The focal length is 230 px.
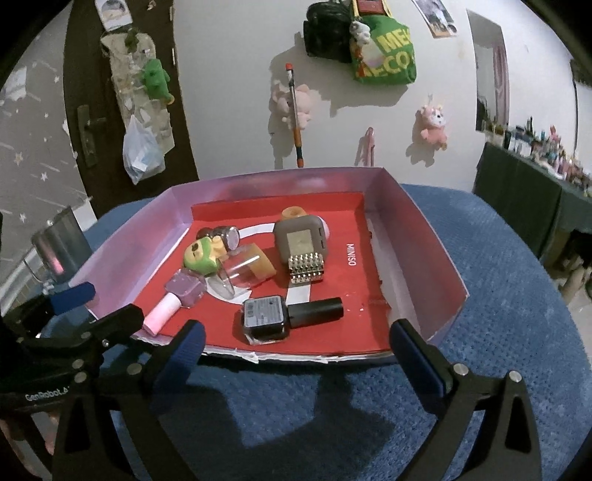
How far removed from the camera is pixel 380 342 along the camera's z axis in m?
0.149

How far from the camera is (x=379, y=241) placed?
0.244m

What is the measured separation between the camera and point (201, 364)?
150 mm

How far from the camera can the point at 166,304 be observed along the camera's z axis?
0.580 feet

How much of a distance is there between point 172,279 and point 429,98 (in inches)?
54.28

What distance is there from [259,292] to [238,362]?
0.073m

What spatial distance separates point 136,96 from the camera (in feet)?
2.053

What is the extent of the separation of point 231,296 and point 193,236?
0.468 ft

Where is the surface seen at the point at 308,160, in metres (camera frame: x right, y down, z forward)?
(0.065, -0.549, 1.207)

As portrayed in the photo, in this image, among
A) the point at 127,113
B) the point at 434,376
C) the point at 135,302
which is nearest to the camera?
the point at 434,376

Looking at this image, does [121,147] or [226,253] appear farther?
[121,147]

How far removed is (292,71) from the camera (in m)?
0.814

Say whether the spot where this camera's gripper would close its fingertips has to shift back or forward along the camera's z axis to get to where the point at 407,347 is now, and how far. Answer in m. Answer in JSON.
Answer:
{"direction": "back", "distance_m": 0.043}

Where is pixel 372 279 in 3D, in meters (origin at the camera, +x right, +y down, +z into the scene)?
(0.071, 0.021, 0.202)

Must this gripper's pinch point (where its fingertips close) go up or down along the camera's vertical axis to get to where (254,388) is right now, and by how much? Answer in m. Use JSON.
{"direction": "down", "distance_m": 0.054}

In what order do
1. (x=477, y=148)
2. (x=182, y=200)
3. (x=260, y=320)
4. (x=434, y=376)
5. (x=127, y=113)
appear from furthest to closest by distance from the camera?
1. (x=477, y=148)
2. (x=127, y=113)
3. (x=182, y=200)
4. (x=260, y=320)
5. (x=434, y=376)

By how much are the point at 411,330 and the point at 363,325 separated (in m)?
0.075

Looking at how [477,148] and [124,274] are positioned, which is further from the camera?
[477,148]

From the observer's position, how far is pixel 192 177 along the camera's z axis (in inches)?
49.87

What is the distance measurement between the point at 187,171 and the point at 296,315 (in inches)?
53.61

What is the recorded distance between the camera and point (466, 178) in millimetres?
1077

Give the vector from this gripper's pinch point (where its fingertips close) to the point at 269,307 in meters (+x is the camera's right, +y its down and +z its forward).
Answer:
(-0.021, 0.001, 0.036)

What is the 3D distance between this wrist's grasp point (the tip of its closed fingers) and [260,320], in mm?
38

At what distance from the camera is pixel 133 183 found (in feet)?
2.399

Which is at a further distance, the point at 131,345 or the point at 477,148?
the point at 477,148

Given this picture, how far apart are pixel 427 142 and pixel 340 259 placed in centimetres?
113.5

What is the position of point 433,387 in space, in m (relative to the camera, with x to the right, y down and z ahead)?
(0.050, 0.048, 0.062)
